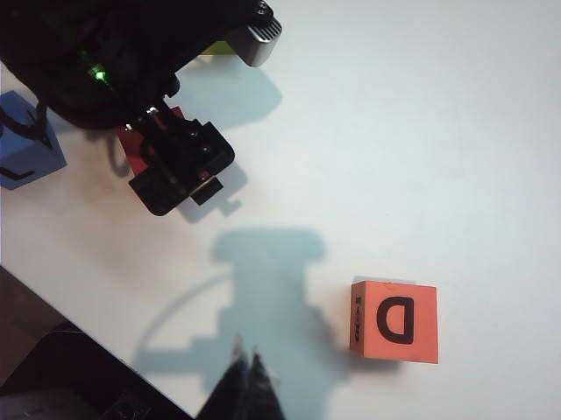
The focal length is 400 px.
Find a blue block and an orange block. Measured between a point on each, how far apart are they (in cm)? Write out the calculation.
Blue block: at (24, 157), depth ≈ 30.5 cm
Orange block: at (394, 317), depth ≈ 27.3 cm
Offset in the image plane ≈ 29.7 cm
Depth offset = 30.5 − 27.3 = 3.2 cm
Total distance = √(offset in the image plane² + depth offset²) = √(29.7² + 3.2²) = 29.9 cm
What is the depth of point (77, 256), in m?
0.327
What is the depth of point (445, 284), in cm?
33.0
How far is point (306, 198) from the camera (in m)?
0.345
